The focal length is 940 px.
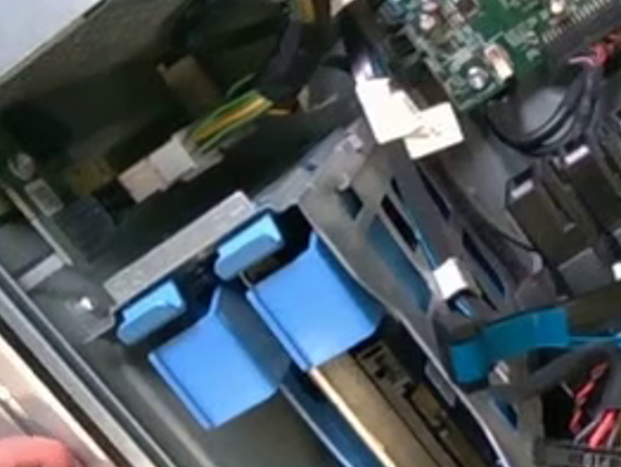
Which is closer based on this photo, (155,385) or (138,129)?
(155,385)

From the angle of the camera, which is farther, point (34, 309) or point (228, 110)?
point (228, 110)

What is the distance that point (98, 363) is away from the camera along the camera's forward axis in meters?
0.252

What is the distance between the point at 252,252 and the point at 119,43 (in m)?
0.083

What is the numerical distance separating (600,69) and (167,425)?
19.0cm

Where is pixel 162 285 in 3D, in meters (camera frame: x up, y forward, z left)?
(-0.013, 0.244, 0.036)

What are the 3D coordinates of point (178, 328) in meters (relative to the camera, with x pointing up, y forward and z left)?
(-0.024, 0.251, 0.033)

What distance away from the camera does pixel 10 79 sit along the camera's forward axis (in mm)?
229

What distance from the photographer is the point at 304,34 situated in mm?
282

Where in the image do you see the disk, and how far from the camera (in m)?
[401,427], 0.247 m

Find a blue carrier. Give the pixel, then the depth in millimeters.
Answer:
(240, 314), 250 millimeters

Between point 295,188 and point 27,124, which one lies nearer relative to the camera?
point 295,188

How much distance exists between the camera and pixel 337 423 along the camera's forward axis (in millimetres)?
279

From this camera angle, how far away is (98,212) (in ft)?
0.847

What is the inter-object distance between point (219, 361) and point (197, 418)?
0.017m

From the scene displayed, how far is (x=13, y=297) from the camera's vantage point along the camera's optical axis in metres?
0.239

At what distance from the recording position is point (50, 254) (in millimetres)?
256

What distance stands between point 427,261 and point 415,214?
0.052 feet

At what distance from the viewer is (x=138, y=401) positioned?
0.257m
